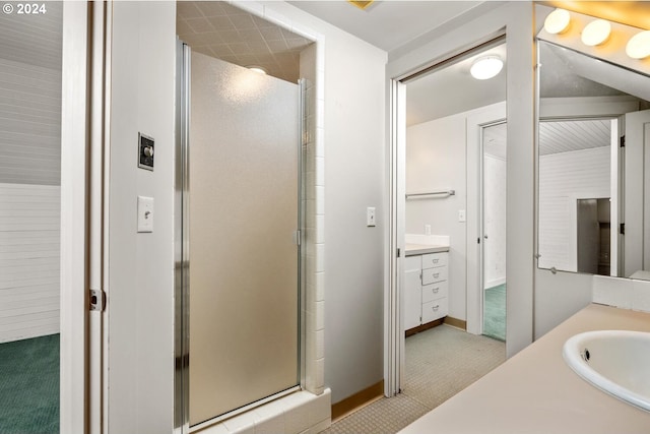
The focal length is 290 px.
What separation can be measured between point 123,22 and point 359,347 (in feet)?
6.07

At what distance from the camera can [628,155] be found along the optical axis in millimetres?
1076

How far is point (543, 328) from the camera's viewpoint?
1229 mm

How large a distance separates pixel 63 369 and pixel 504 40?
84.4 inches

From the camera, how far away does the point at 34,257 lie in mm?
989

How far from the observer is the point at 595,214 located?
1161 millimetres

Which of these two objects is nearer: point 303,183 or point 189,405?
point 189,405

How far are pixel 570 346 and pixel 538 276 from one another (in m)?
0.61

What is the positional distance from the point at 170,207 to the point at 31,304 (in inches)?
21.2

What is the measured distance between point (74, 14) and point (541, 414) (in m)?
1.44

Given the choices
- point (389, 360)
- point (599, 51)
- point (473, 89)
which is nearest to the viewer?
point (599, 51)

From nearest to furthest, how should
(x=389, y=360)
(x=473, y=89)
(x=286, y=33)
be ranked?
(x=286, y=33) → (x=389, y=360) → (x=473, y=89)

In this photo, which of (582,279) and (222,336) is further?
(222,336)

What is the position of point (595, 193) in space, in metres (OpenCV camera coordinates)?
(1.07, -0.09, 1.16)

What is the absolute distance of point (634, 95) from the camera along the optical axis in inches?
41.6

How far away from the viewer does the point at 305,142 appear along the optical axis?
5.58ft

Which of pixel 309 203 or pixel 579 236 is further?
pixel 309 203

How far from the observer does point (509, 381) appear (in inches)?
23.7

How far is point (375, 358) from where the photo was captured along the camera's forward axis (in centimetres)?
190

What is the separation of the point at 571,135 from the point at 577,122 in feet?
0.18

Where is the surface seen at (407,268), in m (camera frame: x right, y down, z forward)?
(0.77, 0.48, 2.73)

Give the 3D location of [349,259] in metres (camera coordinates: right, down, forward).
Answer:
(0.15, 0.26, 1.77)

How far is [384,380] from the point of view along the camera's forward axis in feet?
6.31
